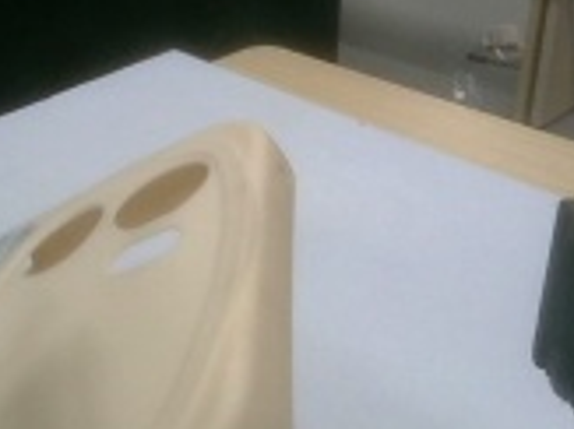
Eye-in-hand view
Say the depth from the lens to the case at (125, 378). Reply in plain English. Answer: The case at (125, 378) appears at a camera distance of 9.4cm.
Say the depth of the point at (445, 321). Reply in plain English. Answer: The point at (445, 321) appears at a camera distance of 35.0cm.
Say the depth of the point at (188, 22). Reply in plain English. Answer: The point at (188, 22) appears at a camera distance of 156.3cm.
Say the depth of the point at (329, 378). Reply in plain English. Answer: The point at (329, 378) appears at a camera distance of 32.1cm.
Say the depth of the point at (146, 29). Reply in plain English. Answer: The point at (146, 29) appears at a camera distance of 145.1cm.
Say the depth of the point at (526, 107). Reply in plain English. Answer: The point at (526, 107) appears at a camera distance of 190.7cm.
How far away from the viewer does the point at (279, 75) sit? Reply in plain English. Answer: The distance between the lens and the point at (279, 75) is 62.2cm.
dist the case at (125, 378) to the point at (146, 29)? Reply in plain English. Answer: The distance of the case at (125, 378) from the point at (146, 29) is about 143.1cm.
